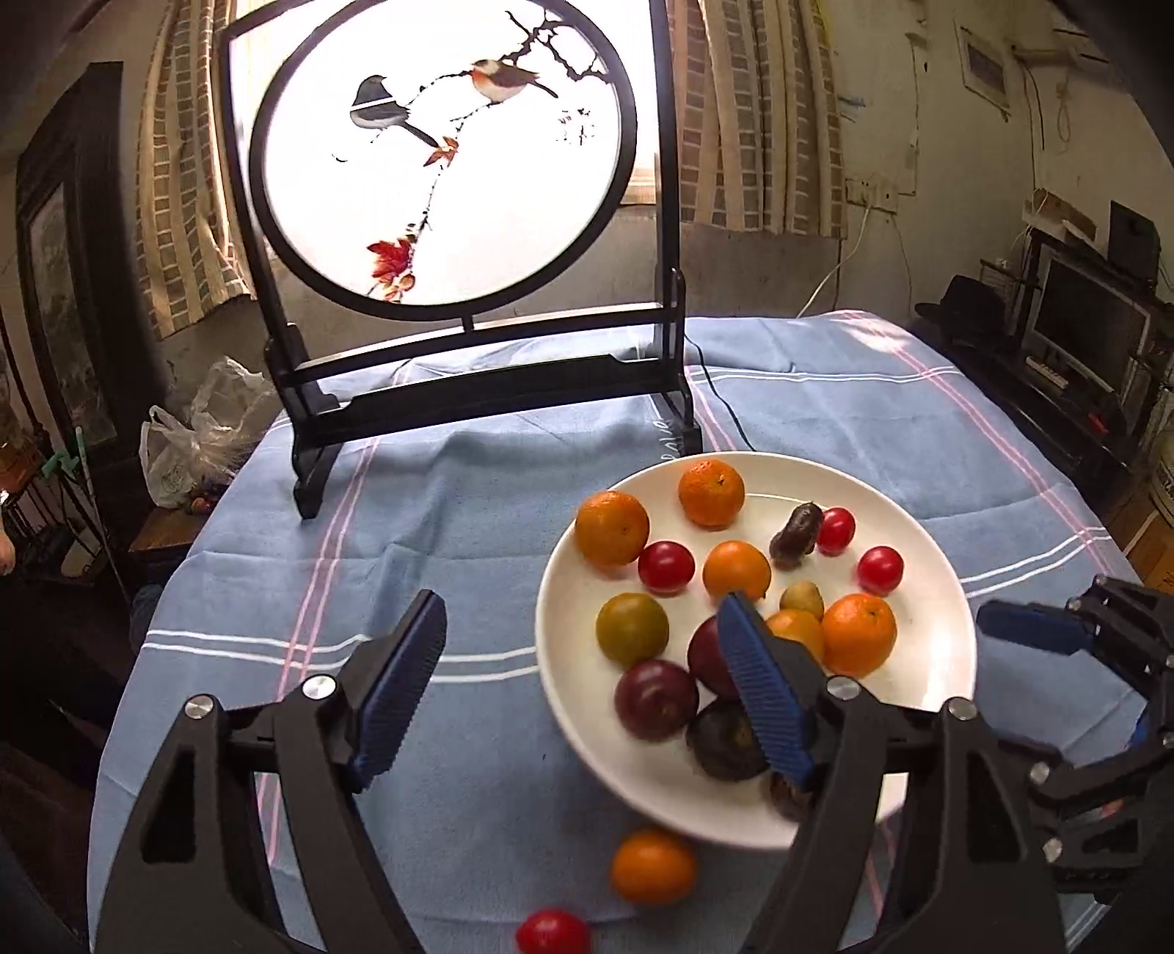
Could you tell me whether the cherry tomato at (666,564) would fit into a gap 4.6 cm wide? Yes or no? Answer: yes
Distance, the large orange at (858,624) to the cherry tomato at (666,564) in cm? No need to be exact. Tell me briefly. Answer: That's roughly 11 cm.
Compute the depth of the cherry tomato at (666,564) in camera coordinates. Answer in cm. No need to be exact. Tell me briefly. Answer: The depth is 24 cm.
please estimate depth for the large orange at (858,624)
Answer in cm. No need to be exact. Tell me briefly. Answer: The large orange at (858,624) sits about 19 cm away.
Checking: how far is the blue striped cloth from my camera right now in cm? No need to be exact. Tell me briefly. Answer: Somewhere near 16 cm.
